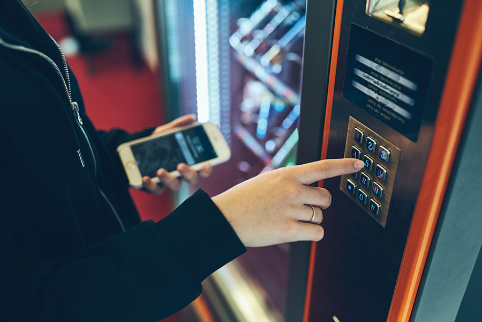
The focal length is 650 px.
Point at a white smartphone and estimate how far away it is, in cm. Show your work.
Location: (173, 152)
Opposite edges: (122, 162), (224, 140)
Apparent size = sqrt((224 - 122)^2 + (162 - 140)^2) = 104 px
True size ≈ 14.2 cm
Distance = focal length * true size / apparent size = 650 * 14.2 / 104 = 88.8 cm
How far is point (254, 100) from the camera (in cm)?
121.2
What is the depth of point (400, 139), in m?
0.51
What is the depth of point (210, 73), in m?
1.20
